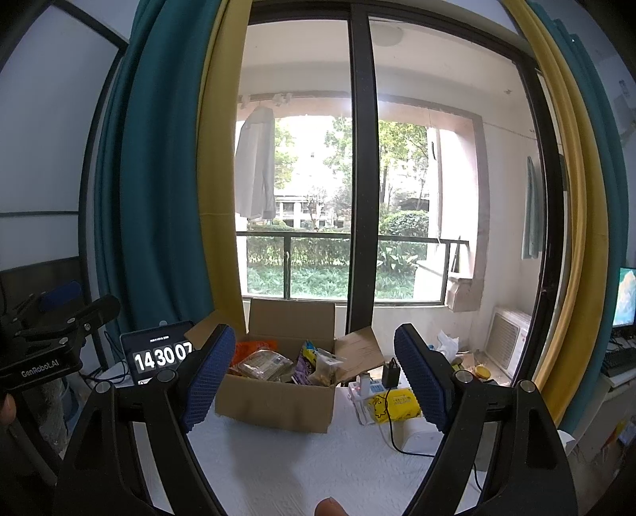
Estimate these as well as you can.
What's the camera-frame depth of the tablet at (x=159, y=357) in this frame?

Estimated at 56.0 centimetres.

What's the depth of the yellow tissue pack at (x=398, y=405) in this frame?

Estimated at 46.6 centimetres.

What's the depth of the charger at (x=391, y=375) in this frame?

Estimated at 58.2 centimetres.

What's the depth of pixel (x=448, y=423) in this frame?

Estimated at 6.3 centimetres.

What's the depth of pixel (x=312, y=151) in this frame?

Estimated at 198.9 centimetres.

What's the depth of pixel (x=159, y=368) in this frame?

Estimated at 54.7 centimetres.

